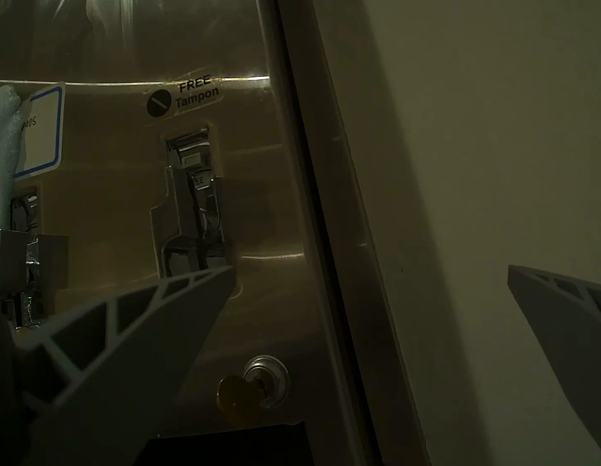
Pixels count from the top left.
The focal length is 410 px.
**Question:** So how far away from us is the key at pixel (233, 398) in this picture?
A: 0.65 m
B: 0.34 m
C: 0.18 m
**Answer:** C

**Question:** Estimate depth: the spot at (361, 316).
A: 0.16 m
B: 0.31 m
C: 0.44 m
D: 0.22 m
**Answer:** D

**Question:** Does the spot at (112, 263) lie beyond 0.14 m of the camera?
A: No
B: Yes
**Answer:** B

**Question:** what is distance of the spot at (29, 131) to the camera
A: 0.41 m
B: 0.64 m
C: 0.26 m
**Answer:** C

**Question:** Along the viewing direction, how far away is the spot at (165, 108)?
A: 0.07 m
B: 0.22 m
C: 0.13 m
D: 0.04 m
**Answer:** B

